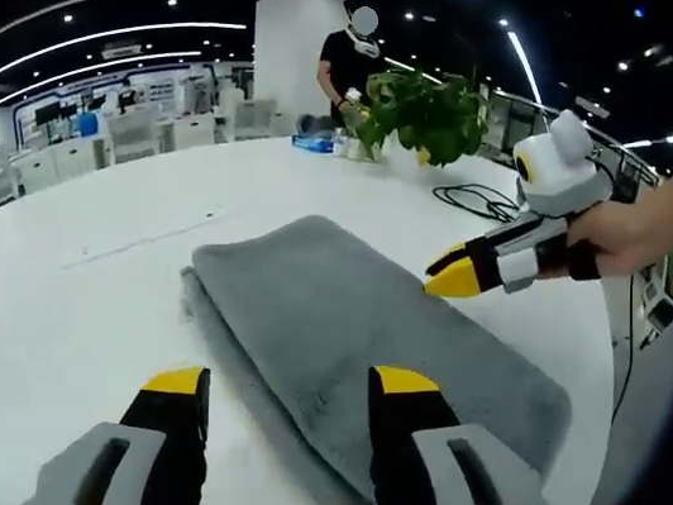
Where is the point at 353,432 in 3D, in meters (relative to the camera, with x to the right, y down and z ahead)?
(0.014, 0.107, 0.135)

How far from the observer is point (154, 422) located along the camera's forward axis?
55mm

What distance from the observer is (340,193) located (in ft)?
1.64

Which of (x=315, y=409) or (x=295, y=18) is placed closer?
(x=315, y=409)

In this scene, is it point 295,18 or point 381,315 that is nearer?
point 381,315

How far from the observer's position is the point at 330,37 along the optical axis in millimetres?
1290

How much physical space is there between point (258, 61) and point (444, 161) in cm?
368.6

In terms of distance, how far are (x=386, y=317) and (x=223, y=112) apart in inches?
110.73

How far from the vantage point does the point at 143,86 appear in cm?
382.7

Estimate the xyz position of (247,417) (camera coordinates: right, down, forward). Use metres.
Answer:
(-0.054, 0.107, 0.143)

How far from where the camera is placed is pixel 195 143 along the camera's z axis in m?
2.14

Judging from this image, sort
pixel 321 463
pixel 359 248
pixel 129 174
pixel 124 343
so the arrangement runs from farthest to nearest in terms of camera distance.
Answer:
pixel 129 174 > pixel 359 248 > pixel 124 343 > pixel 321 463

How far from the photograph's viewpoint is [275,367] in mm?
165

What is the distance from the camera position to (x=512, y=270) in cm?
17.6

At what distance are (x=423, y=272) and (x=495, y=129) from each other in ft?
22.75

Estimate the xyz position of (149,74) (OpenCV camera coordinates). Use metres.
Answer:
(-3.903, -3.955, 3.804)

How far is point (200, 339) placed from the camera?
7.34 inches

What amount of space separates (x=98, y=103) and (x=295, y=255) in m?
6.10

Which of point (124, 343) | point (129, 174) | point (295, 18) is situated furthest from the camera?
point (295, 18)

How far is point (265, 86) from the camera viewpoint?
9.974 ft

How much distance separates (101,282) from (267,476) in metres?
0.26

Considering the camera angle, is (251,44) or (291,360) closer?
(291,360)

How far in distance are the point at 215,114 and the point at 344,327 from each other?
9.060 ft
